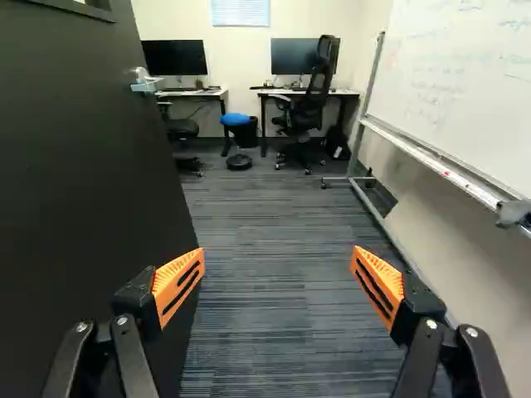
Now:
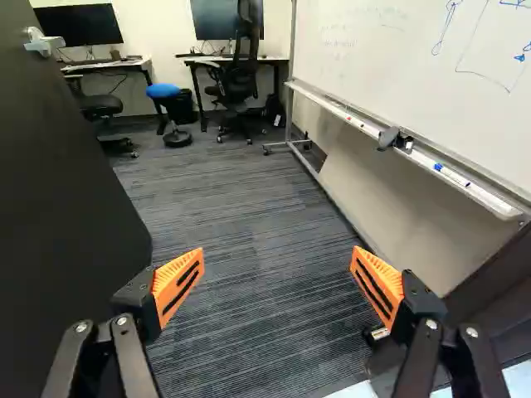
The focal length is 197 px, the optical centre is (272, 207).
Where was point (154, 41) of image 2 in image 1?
[233, 75]
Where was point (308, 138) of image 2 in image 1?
[371, 176]
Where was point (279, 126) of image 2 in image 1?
[339, 158]
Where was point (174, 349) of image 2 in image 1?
out of view
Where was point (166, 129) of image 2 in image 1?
[230, 152]
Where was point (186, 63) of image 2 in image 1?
[258, 95]
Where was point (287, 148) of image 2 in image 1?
[347, 183]
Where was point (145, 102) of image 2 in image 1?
[216, 125]
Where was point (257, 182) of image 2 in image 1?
[313, 218]
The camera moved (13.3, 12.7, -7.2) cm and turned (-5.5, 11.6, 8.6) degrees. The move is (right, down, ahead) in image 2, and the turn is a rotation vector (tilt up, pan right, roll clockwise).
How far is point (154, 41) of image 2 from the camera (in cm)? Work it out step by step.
Match in image 1: (233, 75)
Lens distortion: small
With the camera's turn undone = (233, 75) rotated by (5.5, -11.6, -8.6) degrees = (160, 45)
Parallax in x = 160 - 154 = 6 px, too small to triangulate
Depth ≈ 235.4 cm
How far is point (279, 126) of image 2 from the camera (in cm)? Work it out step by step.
Match in image 1: (339, 158)
Lens distortion: small
With the camera's turn undone = (339, 158) rotated by (5.5, -11.6, -8.6) degrees = (289, 133)
Parallax in x = 289 - 279 = 10 px
Pixels from centre = 289 - 272 = 17 px
Depth = (focal length × move right - pixels from centre × move ahead) / parallax = (197 × 13.3 - 17 × (-7.2)) / 10 = (2620.1 - (-122.4)) / 10 = 2742.5 / 10 = 274.2 cm
